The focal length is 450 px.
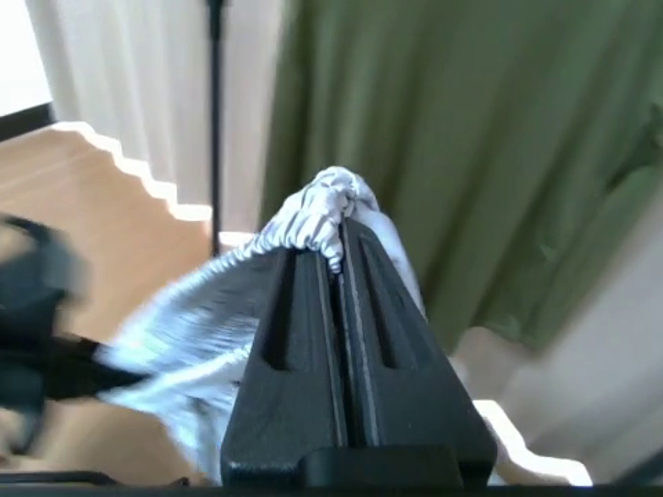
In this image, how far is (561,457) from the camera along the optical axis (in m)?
1.00

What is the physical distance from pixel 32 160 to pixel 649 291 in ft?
5.23

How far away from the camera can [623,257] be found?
0.67m

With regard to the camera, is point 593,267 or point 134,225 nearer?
point 593,267

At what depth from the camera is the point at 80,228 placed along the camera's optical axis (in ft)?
3.90

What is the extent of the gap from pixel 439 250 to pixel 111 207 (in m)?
0.94

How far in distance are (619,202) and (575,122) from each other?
12.5 cm

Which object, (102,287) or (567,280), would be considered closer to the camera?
(567,280)

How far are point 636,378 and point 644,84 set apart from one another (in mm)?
493

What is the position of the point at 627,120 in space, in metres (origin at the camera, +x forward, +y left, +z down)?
(0.561, -0.350, -0.152)

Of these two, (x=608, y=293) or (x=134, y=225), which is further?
(x=134, y=225)

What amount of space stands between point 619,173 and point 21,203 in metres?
1.41

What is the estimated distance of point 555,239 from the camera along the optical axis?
2.266ft

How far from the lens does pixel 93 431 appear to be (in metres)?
0.86

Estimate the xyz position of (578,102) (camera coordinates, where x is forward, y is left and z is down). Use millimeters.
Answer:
(576, -301, -179)

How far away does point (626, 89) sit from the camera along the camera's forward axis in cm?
54.4

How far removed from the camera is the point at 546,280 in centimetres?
74.1

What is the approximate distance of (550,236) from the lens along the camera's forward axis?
691 mm

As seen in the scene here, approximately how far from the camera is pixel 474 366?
96.4cm

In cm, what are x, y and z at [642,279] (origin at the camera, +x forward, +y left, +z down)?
(67.6, -44.2, 4.4)

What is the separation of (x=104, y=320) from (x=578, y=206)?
969 mm
